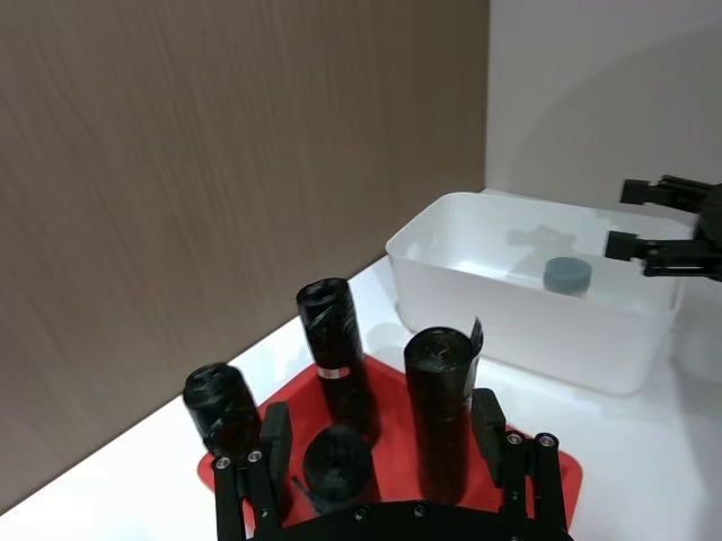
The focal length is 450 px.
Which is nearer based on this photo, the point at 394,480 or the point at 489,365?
the point at 394,480

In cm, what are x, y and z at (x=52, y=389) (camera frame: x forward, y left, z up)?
(41.4, 29.2, -11.8)

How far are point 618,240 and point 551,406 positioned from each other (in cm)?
21.4

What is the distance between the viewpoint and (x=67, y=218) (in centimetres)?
38.4

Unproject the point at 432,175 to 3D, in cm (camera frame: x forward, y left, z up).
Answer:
(77.1, -12.1, 15.4)

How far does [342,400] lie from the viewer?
400 mm

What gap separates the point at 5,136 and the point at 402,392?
0.39 meters

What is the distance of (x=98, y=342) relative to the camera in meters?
0.43

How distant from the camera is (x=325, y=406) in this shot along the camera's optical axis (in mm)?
443

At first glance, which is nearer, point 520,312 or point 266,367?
point 520,312

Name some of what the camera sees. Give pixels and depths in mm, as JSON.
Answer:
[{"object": "white box", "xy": [508, 327], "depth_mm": 461}]

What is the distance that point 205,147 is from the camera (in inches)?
18.07

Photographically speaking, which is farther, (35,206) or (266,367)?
(266,367)

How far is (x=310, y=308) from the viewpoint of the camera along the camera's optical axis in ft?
1.17

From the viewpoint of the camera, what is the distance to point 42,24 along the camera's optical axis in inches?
13.26

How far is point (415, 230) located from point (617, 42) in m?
0.43

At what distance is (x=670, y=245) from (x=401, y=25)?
0.48m

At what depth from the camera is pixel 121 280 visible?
17.06 inches
